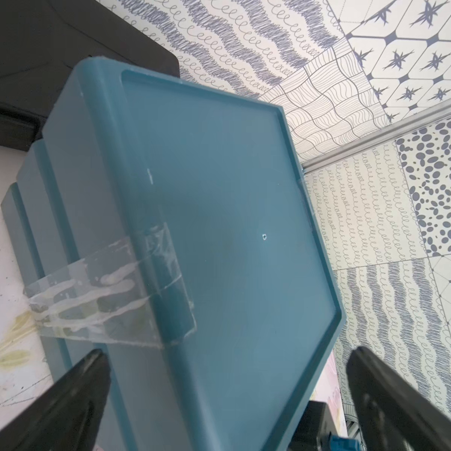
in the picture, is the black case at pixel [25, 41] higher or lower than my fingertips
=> In the picture, the black case at pixel [25, 41] appears higher than the fingertips.
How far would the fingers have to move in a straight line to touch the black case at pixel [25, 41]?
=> That's about 12.7in.
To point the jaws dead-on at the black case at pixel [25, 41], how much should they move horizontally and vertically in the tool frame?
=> The gripper should go 7.7in to the left and 4.8in up.
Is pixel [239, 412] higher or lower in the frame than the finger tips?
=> In the frame, pixel [239, 412] appears lower than the finger tips.
